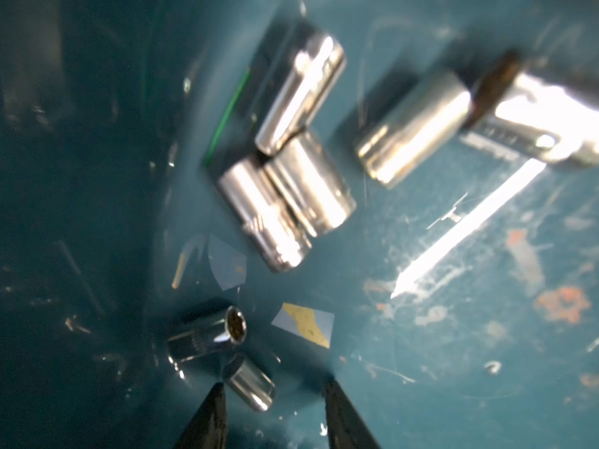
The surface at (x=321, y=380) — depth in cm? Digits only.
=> 9.4
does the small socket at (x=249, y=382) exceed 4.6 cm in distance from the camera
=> Yes
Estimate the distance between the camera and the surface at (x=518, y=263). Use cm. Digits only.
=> 6.9
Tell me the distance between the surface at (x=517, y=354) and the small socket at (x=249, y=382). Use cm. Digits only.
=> 8.5
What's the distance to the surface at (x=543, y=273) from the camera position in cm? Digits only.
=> 6.9
